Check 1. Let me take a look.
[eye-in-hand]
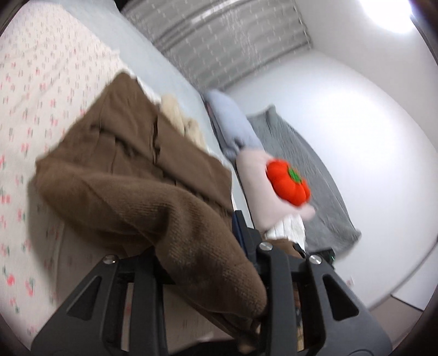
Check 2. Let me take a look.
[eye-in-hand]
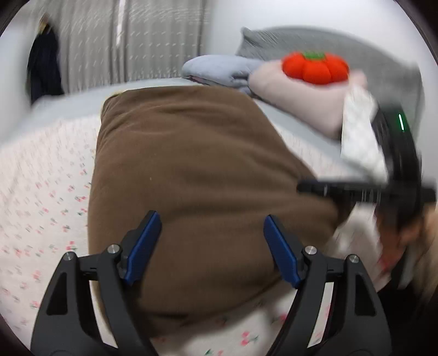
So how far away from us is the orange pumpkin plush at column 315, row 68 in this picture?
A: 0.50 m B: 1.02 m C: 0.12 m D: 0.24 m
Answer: A
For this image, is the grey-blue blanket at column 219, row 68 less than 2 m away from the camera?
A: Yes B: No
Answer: A
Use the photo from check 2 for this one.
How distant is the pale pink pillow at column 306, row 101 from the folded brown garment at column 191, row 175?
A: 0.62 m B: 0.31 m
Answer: A
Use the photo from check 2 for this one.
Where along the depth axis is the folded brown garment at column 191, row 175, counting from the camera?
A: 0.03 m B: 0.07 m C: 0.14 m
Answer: C
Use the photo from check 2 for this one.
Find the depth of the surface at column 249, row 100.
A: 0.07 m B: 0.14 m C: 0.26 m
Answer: C
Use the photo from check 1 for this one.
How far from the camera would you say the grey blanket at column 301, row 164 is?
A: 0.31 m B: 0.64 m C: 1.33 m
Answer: C
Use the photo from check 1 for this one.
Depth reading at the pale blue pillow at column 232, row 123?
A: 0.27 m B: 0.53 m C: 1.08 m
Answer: C
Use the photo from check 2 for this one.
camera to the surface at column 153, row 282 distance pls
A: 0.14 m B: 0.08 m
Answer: B
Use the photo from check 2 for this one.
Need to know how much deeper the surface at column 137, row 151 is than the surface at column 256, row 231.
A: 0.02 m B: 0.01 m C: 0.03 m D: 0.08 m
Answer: C
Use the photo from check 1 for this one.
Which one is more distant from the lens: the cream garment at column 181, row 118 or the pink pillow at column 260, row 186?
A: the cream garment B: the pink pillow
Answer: B
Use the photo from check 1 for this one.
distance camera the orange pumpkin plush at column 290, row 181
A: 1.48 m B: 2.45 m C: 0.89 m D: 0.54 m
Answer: C
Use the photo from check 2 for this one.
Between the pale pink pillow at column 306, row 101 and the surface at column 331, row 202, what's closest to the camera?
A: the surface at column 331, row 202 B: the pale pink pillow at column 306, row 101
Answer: A
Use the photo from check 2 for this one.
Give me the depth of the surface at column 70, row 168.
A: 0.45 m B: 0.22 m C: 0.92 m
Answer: B
